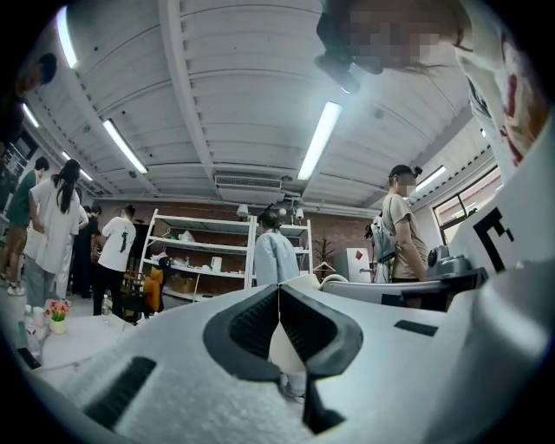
What's the 3D distance pixel (x=370, y=183) to pixel (x=255, y=217)? [feet] Number only.
Answer:
9
What's the 3D distance pixel (x=358, y=219) to pixel (x=176, y=195)? [feet] Number only.
Answer:
17
What's the 3D distance pixel (x=220, y=158) to pixel (x=257, y=116)? [feet] Number only.
Answer:
4
Am I right that pixel (x=176, y=195) is closer to the camera than pixel (x=220, y=158), or not?
Answer:
no
Pixel (x=358, y=219) is how far from the camera? [feet] Number only.
Answer:
11
How far away does pixel (x=257, y=116) sit from the point where this was shot? [feet] Number only.
Answer:
5
